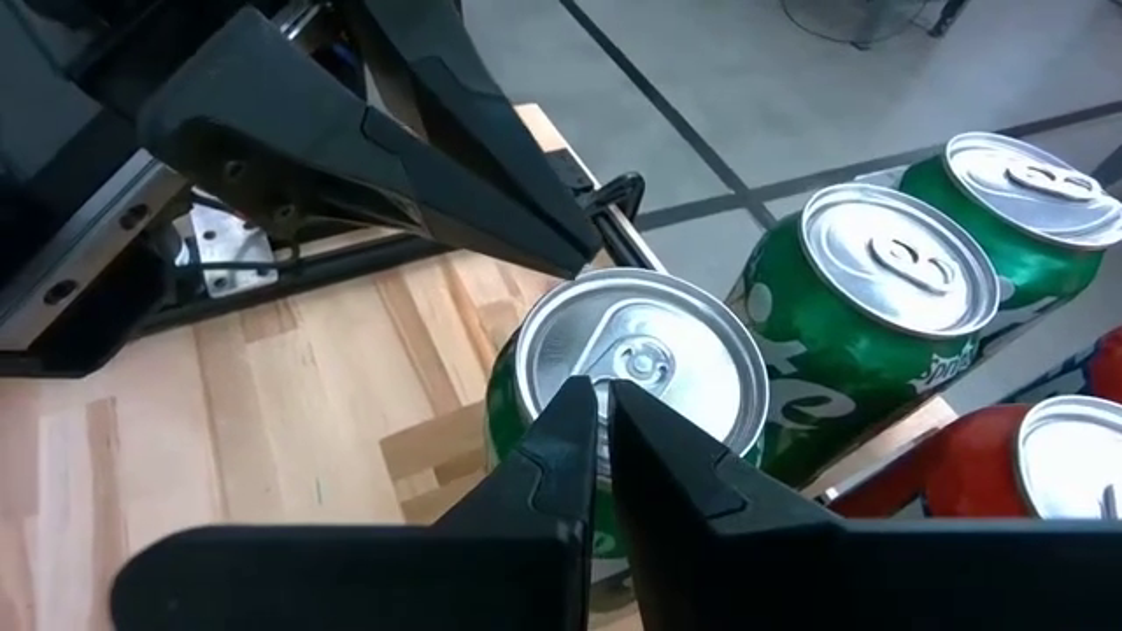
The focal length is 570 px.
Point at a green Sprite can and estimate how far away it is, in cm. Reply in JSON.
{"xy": [863, 298], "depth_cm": 14.2}
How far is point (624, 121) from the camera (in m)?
2.093
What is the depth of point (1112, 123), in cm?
249.6
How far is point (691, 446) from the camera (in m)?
0.076
